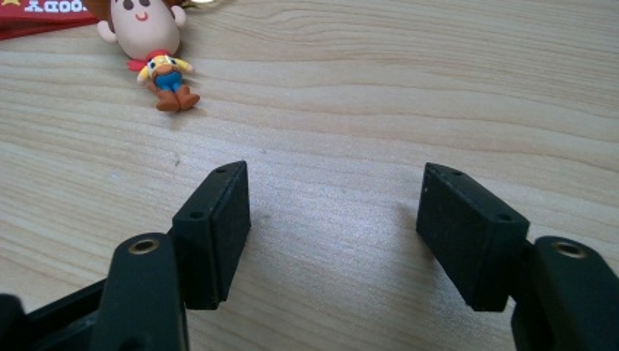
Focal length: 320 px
The range from the camera to the spot at [227, 122] is 13 centimetres.
From where the picture was taken, the spot at [81, 243] is about 10 centimetres away.
Comparing the spot at [517, 185] with the spot at [335, 87], the object at greater depth is the spot at [335, 87].
Looking at the spot at [434, 53] and the spot at [94, 230], the camera sits closer to the spot at [94, 230].
The spot at [335, 87] and the spot at [434, 53] are 5 centimetres apart.
distance from the spot at [517, 185] to the spot at [94, 230] is roughly 15 centimetres
